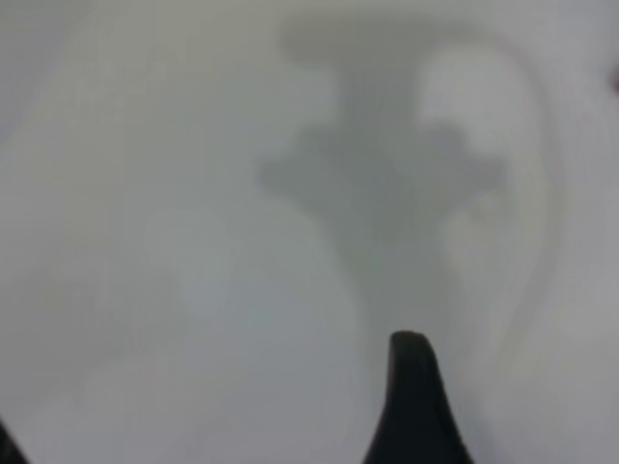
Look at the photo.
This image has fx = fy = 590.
I'd like the distance from the camera to the spot at <502, 437>. Use centimetres. A rough figure will do. Use a full sentence.
The distance from the camera to the spot at <502, 437> is 45 cm.

What depth would a depth sensor at the camera report for the spot at <181, 390>? Use centimetres. A rough figure will do. Use a full sentence.
The range from the camera to the spot at <181, 390> is 47 cm.

What is the Euclidean distance between the spot at <320, 225> and the spot at <209, 209>? Use centimetres. A rough figure will do. Use a full sentence.
In the real scene, the spot at <320, 225> and the spot at <209, 209> are separated by 8 cm, point to point.

